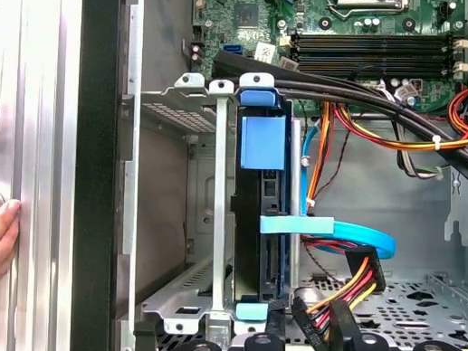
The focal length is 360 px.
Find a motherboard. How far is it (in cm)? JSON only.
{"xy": [310, 13], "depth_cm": 32.1}
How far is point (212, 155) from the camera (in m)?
0.332
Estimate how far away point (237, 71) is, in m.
0.259
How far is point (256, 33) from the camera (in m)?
0.322
